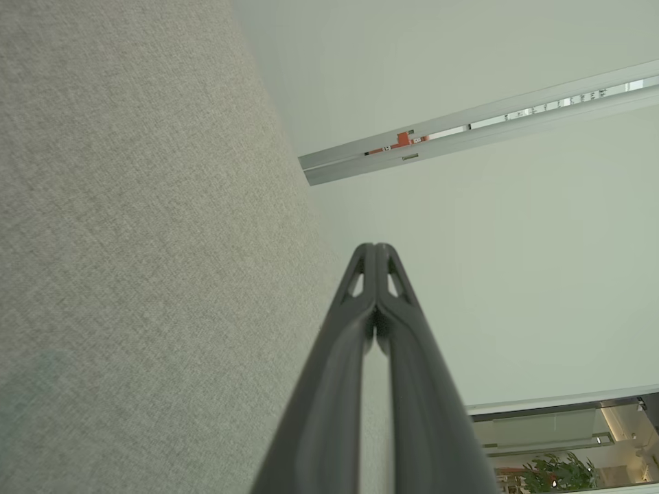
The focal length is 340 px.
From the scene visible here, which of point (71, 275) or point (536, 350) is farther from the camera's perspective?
point (536, 350)

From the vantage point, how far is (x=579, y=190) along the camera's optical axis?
67.4cm

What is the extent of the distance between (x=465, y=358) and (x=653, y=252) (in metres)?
0.578

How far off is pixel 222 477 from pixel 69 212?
0.173 meters

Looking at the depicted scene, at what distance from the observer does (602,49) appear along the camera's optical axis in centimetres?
52.6

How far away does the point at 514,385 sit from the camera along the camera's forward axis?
3.453 ft

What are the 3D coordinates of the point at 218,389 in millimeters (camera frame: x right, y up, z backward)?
(-70, -90, -221)

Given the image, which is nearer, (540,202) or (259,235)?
(259,235)

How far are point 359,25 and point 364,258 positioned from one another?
25.33 inches

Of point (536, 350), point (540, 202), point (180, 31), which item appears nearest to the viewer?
point (180, 31)

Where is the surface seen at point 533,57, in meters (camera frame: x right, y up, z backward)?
(0.373, 0.349, -0.558)

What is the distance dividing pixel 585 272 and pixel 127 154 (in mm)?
968

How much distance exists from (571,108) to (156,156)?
0.720m

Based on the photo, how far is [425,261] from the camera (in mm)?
846

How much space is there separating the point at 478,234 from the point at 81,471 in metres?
0.792

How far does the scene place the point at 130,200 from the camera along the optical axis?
0.189 metres

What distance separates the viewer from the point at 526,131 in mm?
629

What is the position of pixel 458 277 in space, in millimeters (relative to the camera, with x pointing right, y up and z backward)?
(342, -81, -857)

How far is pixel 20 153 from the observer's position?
145mm

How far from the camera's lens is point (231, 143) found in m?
0.286

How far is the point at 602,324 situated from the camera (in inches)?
33.86

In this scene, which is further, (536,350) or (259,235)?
(536,350)

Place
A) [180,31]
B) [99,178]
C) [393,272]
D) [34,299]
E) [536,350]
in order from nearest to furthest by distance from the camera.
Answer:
1. [393,272]
2. [34,299]
3. [99,178]
4. [180,31]
5. [536,350]
